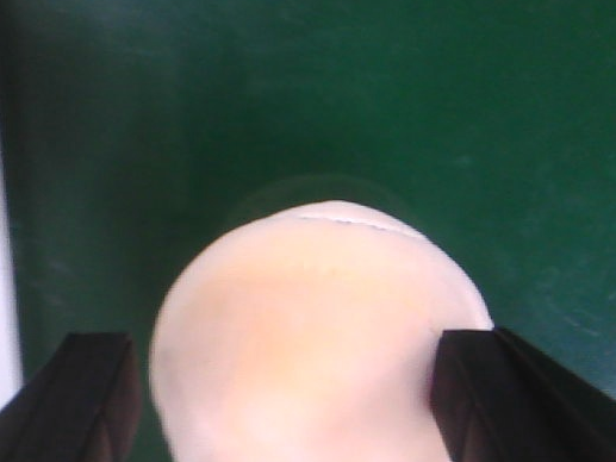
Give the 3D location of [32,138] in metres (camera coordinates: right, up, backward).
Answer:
(-0.088, 0.029, -0.185)

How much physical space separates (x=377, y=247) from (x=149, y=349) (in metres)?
0.108

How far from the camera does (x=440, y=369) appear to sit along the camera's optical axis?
107 mm

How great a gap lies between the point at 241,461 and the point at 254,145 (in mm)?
99

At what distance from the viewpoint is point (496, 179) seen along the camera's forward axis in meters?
0.184

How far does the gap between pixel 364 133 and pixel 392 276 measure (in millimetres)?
77

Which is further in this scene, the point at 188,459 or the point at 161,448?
the point at 161,448

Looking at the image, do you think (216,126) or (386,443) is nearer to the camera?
(386,443)

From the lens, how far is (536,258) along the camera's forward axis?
0.188m

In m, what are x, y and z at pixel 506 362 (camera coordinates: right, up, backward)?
(0.033, -0.022, -0.100)

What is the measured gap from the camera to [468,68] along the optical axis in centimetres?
17.8

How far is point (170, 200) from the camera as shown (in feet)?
0.620

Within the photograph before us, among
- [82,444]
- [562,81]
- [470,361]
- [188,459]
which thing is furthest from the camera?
[562,81]

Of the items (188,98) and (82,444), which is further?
(188,98)

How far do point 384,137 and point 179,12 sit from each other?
0.075 m

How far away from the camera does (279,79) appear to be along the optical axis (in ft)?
0.598

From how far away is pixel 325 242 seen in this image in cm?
11.8

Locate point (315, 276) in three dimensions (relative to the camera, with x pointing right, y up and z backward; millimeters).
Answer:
(1, -9, -117)

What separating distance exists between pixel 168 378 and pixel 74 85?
0.355ft

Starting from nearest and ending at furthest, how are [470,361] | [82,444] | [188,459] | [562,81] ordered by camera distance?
[82,444]
[470,361]
[188,459]
[562,81]

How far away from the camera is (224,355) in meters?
0.118

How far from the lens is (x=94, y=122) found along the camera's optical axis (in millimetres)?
186

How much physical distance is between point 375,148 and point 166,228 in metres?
0.072
